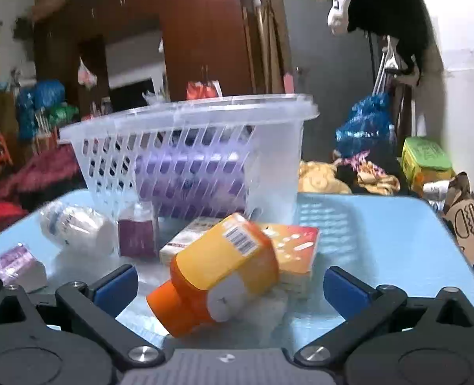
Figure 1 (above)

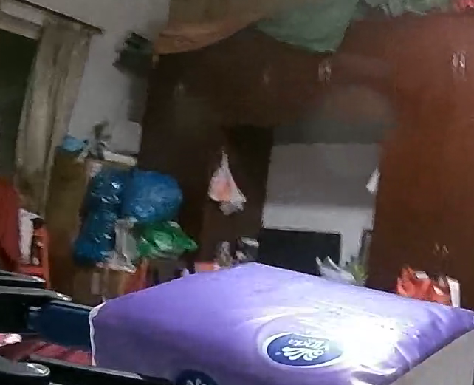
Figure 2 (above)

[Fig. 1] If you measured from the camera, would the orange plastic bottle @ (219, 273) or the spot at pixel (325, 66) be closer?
The orange plastic bottle @ (219, 273).

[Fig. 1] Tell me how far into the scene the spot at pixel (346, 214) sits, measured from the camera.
About 0.32 m.

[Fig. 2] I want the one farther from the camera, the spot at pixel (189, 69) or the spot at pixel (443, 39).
The spot at pixel (189, 69).

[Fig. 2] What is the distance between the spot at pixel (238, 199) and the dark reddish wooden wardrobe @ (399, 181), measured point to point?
About 1.17 m.

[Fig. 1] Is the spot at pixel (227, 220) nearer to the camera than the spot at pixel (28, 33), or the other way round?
The spot at pixel (227, 220).

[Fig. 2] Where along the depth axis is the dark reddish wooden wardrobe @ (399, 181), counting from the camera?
About 2.60 m.

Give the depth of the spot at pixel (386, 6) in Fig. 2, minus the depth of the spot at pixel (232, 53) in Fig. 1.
0.55 m.

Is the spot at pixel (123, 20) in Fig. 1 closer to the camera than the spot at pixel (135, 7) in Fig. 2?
Yes.

